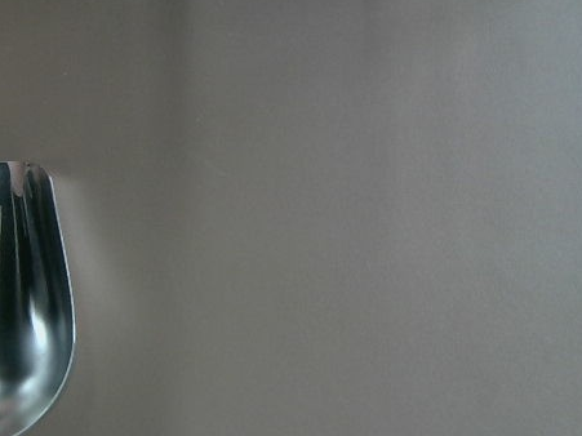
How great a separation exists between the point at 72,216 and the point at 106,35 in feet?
0.338

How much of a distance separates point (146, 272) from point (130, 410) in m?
0.074

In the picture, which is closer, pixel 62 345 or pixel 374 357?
pixel 62 345

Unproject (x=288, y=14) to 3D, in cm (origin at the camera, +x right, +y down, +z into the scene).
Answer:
(-0.2, -11.5, 33.7)

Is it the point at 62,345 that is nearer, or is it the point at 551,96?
the point at 62,345

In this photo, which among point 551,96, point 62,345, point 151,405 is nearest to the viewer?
point 62,345

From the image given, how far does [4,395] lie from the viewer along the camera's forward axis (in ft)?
0.974

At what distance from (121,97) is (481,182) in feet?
0.679

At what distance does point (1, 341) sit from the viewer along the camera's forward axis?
301 millimetres

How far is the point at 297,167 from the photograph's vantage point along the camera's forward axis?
1.092 ft

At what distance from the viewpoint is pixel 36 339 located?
0.303m

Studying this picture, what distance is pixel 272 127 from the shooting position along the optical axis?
1.093 feet

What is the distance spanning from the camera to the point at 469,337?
334mm

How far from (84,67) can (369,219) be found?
7.10 inches

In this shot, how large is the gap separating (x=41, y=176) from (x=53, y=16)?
0.303ft

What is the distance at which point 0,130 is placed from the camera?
1.060 feet

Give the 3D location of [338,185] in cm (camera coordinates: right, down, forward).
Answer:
(2.7, -1.8, 33.4)

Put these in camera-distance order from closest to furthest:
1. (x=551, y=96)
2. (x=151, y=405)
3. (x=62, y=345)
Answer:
(x=62, y=345) → (x=151, y=405) → (x=551, y=96)

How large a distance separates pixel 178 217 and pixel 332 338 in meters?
0.108

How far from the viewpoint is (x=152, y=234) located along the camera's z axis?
12.84 inches

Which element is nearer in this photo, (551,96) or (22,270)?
(22,270)

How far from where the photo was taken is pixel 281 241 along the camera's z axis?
330mm

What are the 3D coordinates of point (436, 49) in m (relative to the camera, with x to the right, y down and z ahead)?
(0.083, -0.096, 0.341)
